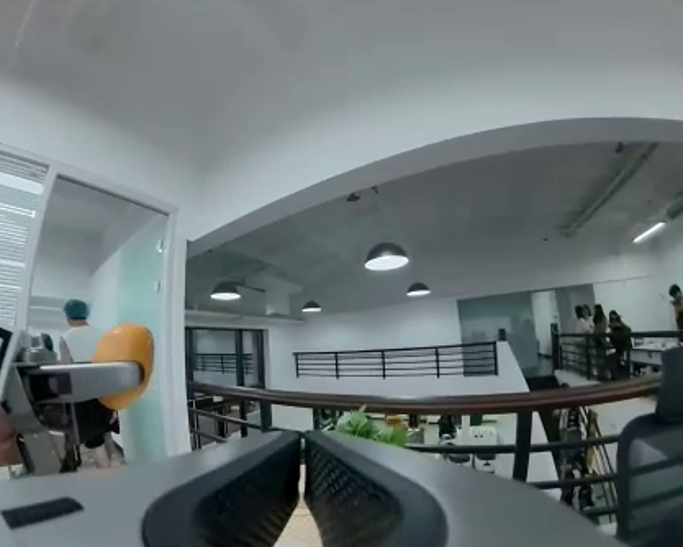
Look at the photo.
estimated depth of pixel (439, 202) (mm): 4198
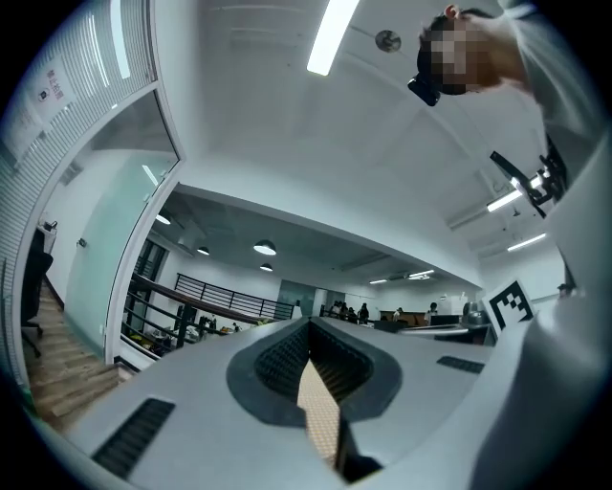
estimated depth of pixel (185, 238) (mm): 3742
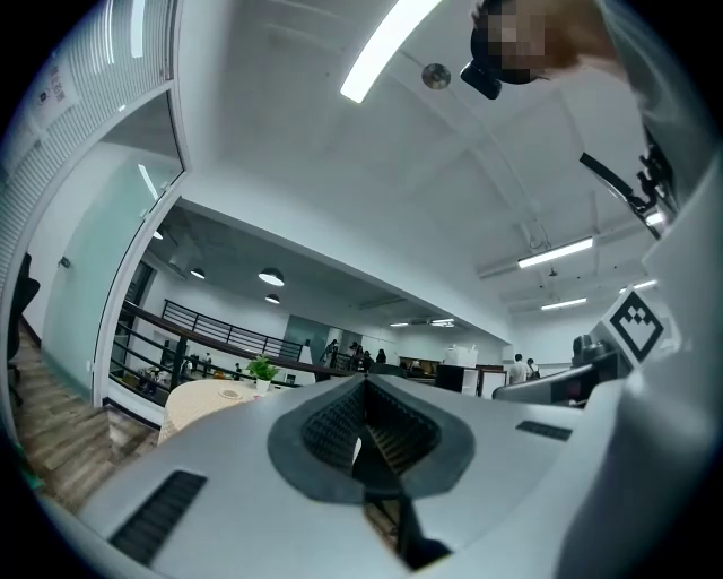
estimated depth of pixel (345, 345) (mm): 6846
